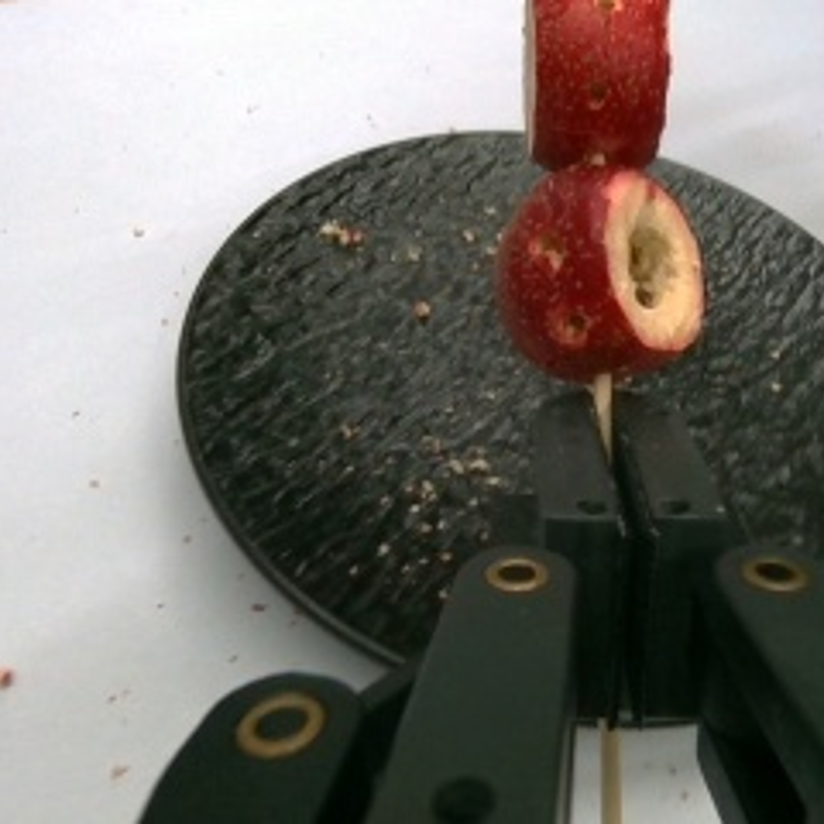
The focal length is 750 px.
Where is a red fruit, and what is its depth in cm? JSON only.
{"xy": [599, 286], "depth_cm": 7.9}
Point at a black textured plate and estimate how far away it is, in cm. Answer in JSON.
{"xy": [362, 389], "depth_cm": 19.8}
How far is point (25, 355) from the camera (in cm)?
20.3
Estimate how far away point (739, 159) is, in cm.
33.2
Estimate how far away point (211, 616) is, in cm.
16.5
